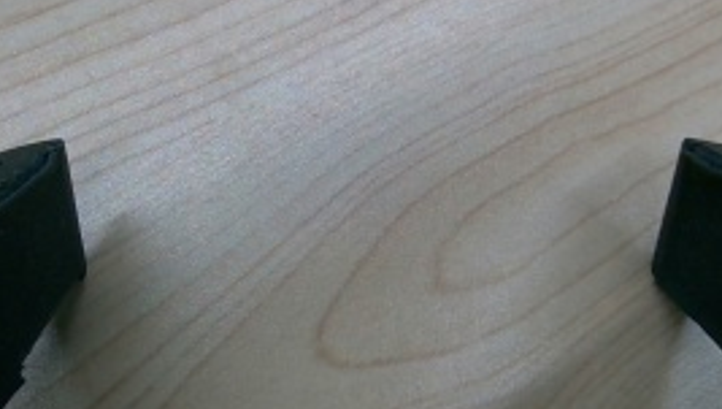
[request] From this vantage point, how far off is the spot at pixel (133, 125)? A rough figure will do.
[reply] 10 centimeters
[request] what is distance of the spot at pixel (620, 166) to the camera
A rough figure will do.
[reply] 11 centimeters
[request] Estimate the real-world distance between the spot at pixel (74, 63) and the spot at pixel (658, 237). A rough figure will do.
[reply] 11 centimeters
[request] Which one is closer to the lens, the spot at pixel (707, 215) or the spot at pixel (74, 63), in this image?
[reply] the spot at pixel (707, 215)
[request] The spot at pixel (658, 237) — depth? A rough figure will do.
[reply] 10 centimeters
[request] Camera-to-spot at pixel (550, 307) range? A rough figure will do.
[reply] 10 centimeters
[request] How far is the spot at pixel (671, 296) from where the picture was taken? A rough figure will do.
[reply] 10 centimeters
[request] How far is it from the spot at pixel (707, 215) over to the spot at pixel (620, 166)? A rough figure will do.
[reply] 3 centimeters
